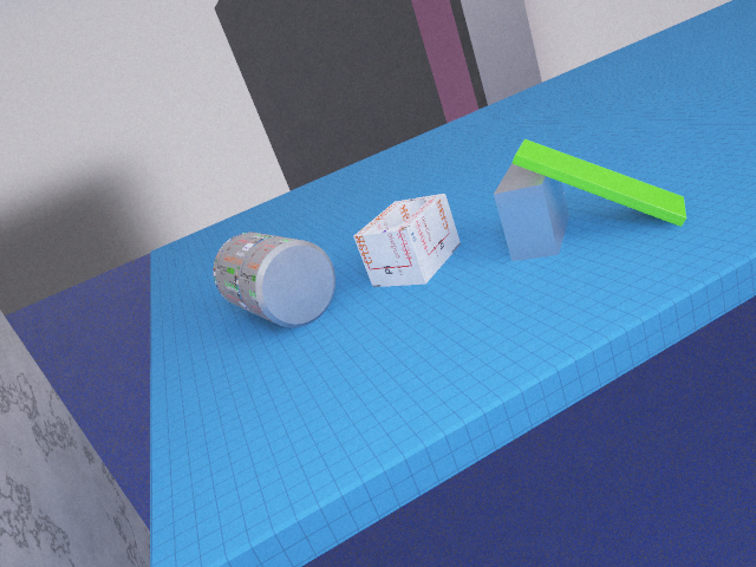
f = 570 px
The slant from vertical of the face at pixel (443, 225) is 0°.
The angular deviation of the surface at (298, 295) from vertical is 0°.
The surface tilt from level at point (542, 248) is 90°.
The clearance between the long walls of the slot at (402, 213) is 28mm.
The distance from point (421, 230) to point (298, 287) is 113mm.
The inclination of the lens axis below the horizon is 22°.
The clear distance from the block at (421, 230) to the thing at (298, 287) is 27mm.
